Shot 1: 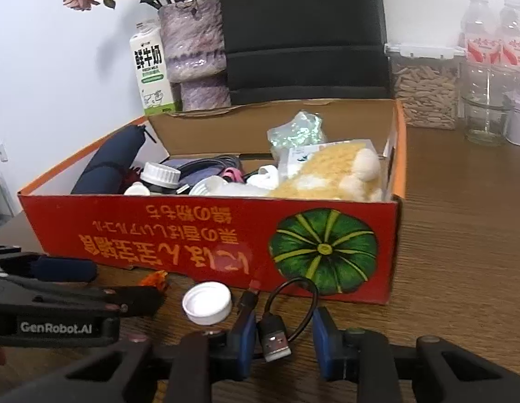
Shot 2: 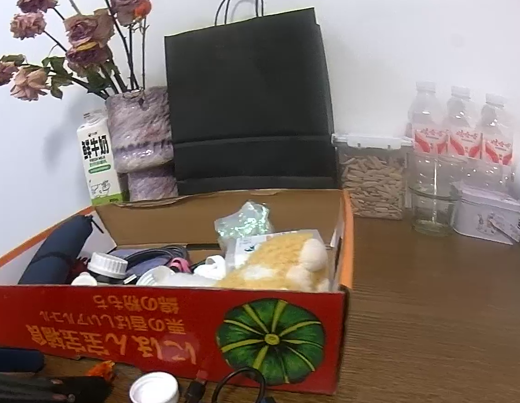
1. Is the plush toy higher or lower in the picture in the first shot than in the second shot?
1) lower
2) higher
2)
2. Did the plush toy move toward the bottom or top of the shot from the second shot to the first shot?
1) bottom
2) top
2)
